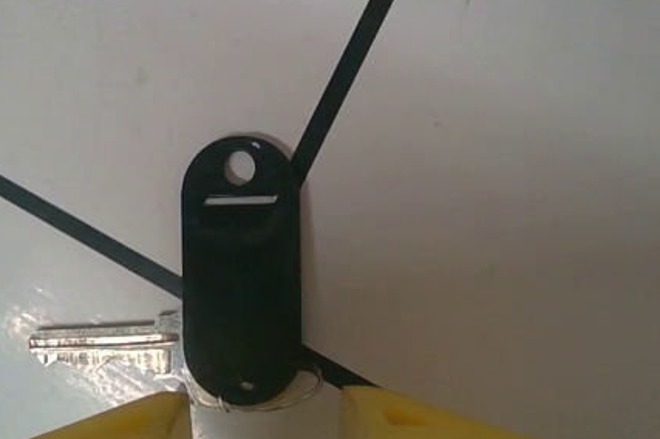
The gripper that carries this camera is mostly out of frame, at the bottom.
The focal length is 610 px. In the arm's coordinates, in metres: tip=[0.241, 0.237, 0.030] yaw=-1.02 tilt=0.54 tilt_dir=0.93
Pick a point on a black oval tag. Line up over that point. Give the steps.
Black oval tag: at (238, 274)
Spot straight below the gripper: (285, 390)
Offset right in the picture ≈ -0.009 m
Offset up in the picture ≈ 0.020 m
Picture right, in the arm's axes = (cos(yaw), sin(yaw)) = (cos(-1.02), sin(-1.02)) = (0.523, -0.852)
Picture up, in the arm's axes = (-sin(yaw), cos(yaw)) = (0.852, 0.523)
Move = offset right × picture right + offset up × picture up = -0.009 × (0.523, -0.852) + 0.020 × (0.852, 0.523) = (0.012, 0.018) m
Target = tip + move = (0.241, 0.237) + (0.012, 0.018) = (0.253, 0.255) m
Distance to move = √(0.012² + 0.018²) = 0.022 m
Lined up already (within 0.02 m)? 0.022 ≥ 0.02, so no
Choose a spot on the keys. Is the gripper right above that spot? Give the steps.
Keys: at (107, 340)
Spot straight below the gripper: (285, 390)
Offset right in the picture ≈ -0.036 m
Offset up in the picture ≈ 0.007 m
Picture right, in the arm's axes = (cos(yaw), sin(yaw)) = (cos(-1.02), sin(-1.02)) = (0.523, -0.852)
Picture up, in the arm's axes = (-sin(yaw), cos(yaw)) = (0.852, 0.523)
Move = offset right × picture right + offset up × picture up = -0.036 × (0.523, -0.852) + 0.007 × (0.852, 0.523) = (-0.013, 0.034) m
Target = tip + move = (0.241, 0.237) + (-0.013, 0.034) = (0.228, 0.271) m
Distance to move = √((-0.013)² + 0.034²) = 0.036 m
Lined up (within 0.02 m)? 0.036 ≥ 0.02, so no
